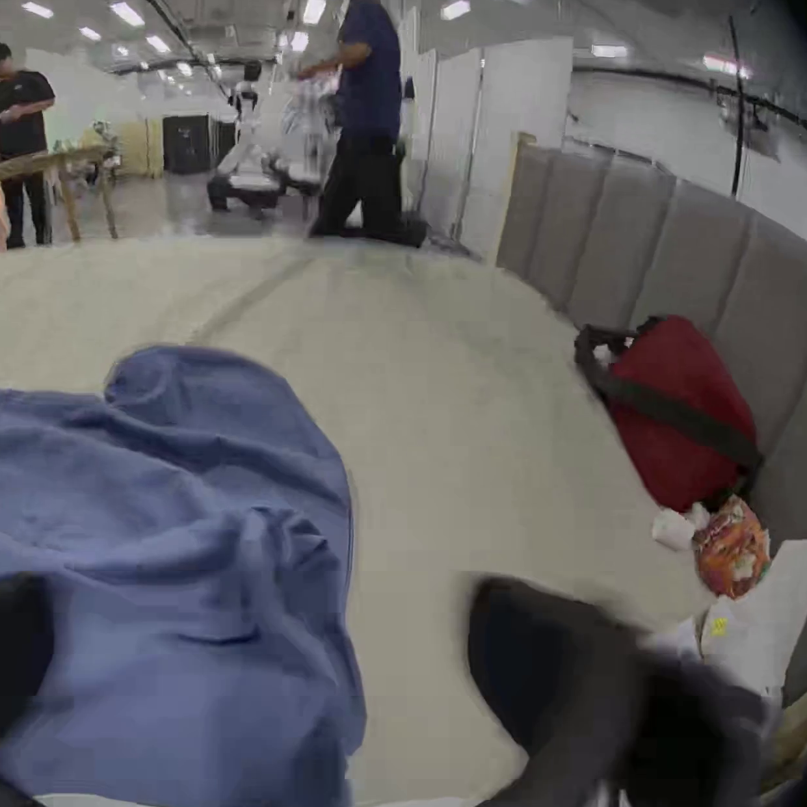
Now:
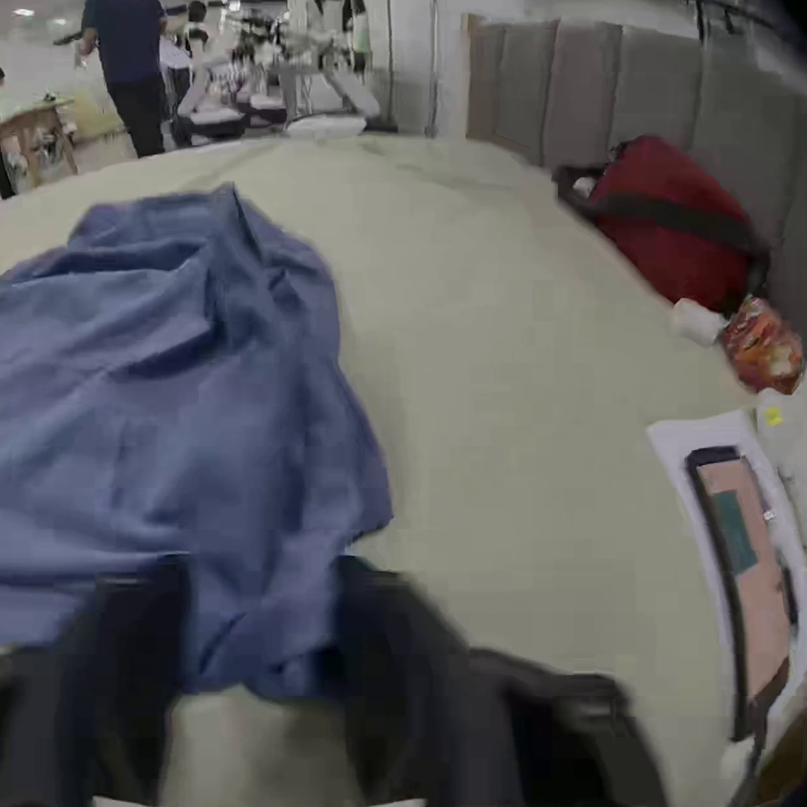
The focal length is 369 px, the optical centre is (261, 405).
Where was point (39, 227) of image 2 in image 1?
[72, 320]
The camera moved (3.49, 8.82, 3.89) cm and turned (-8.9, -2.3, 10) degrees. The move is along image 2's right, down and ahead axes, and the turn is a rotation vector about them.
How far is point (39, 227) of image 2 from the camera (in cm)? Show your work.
Match in image 1: (72, 320)
Lens distortion: too large to triangulate
Depth by eye ≈ 38.0 cm
